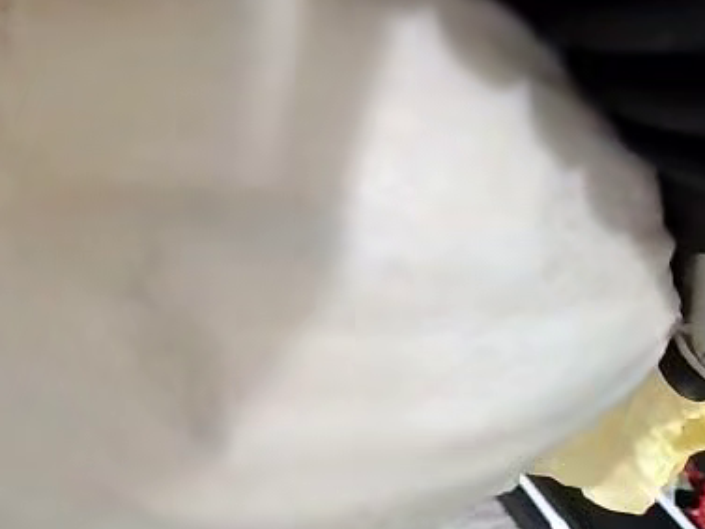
What is the direct line distance between pixel column 264, row 363 and pixel column 560, row 423, in inches? Round it.

~2 inches.

What's the distance to pixel column 236, row 55 from the camera position, in inches? Round it.

~2 inches.

ok so pixel column 560, row 423 and pixel column 49, row 176, which one is further away from the camera in this shot

Pixel column 560, row 423.

Could you tell me how far apart pixel column 187, row 348 and pixel column 49, row 176 really are, in inches? Round it.

~1 inch.

